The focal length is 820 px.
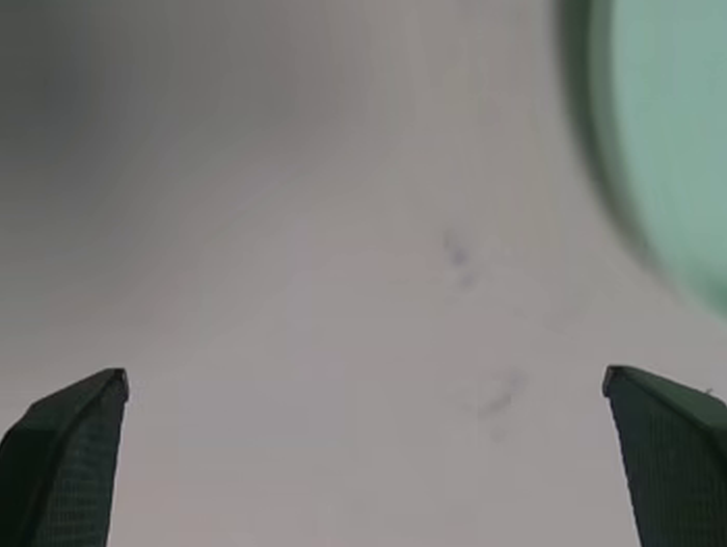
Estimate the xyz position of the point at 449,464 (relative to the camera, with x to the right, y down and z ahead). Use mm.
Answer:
(26, 58, 247)

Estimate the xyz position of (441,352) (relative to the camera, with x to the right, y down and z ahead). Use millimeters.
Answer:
(23, 24, 243)

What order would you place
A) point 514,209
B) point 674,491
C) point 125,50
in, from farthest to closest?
point 514,209, point 125,50, point 674,491

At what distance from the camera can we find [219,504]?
0.212 m

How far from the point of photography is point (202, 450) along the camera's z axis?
209 mm

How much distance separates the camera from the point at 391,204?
232 mm

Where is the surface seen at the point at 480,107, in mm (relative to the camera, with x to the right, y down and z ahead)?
(33, -47, 244)

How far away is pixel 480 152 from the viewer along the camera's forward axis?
9.64 inches

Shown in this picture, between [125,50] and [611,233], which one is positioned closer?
[125,50]

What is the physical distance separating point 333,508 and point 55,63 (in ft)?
0.450

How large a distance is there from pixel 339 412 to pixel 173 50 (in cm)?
10.4

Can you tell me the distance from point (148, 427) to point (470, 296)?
102mm

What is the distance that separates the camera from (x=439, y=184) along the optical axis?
0.239 m

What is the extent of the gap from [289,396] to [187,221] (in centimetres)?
5.4

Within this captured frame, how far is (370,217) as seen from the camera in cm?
22.9

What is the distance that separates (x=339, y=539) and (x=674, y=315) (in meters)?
0.138

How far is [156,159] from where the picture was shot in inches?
7.88

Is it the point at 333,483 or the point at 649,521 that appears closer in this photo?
the point at 649,521

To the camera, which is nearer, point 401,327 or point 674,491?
point 674,491

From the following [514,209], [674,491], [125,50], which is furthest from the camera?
[514,209]

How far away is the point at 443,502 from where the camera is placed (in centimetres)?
24.6

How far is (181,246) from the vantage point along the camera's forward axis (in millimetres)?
204

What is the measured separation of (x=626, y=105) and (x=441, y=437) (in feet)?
0.376
